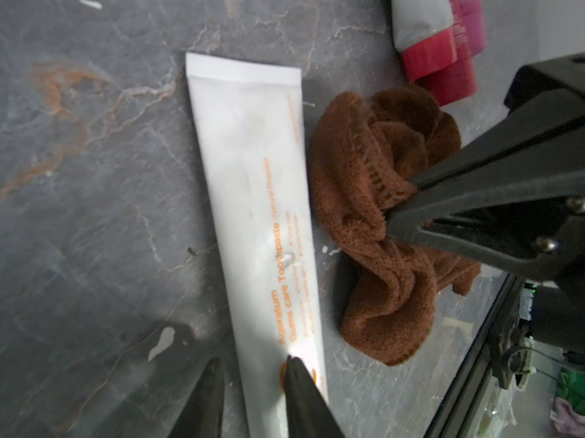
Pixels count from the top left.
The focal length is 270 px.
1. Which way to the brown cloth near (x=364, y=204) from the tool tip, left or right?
Right.
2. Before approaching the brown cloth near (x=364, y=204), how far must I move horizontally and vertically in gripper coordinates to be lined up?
Right: 4.6 cm, up: 4.0 cm.
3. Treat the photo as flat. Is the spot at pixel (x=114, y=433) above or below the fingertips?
Below.
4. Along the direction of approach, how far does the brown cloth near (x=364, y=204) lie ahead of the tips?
4.0 cm.
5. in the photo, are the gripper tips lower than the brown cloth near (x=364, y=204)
Yes.
